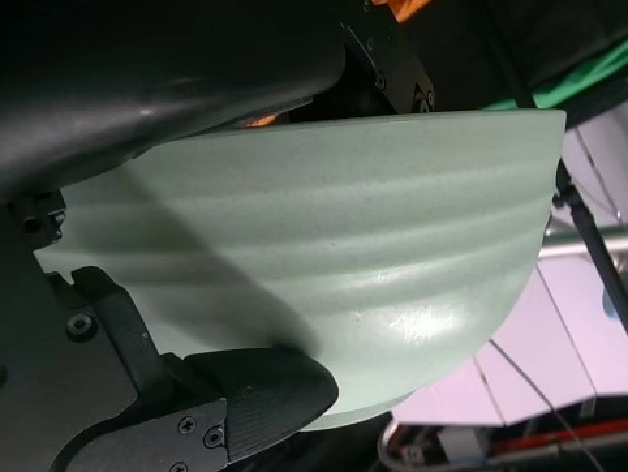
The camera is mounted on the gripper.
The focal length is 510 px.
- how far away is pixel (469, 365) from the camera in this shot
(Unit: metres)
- 2.257 metres
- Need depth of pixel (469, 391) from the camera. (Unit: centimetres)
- 229.9 centimetres
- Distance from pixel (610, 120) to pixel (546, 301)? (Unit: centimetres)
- 76.3 centimetres
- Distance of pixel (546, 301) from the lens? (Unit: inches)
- 77.7 inches
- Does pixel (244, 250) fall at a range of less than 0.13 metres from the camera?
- yes
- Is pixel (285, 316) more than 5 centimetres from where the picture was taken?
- yes
